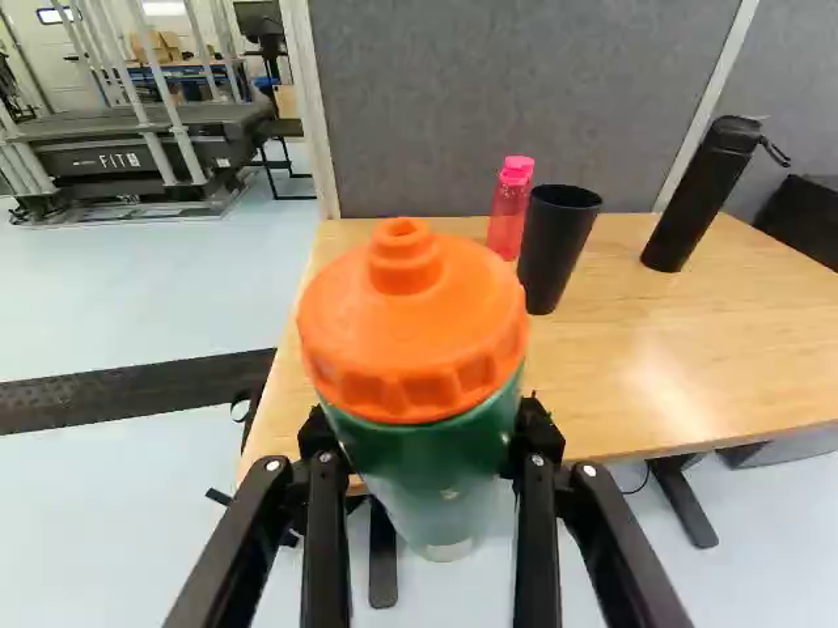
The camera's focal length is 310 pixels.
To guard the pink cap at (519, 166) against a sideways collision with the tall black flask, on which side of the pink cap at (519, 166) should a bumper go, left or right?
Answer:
right
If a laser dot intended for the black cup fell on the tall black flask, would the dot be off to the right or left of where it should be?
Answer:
right
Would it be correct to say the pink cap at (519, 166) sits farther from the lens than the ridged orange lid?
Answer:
yes
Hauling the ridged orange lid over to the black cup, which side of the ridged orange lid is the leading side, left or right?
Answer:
right
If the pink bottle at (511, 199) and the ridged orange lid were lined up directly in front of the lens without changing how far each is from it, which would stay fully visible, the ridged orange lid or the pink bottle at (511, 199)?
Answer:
the ridged orange lid
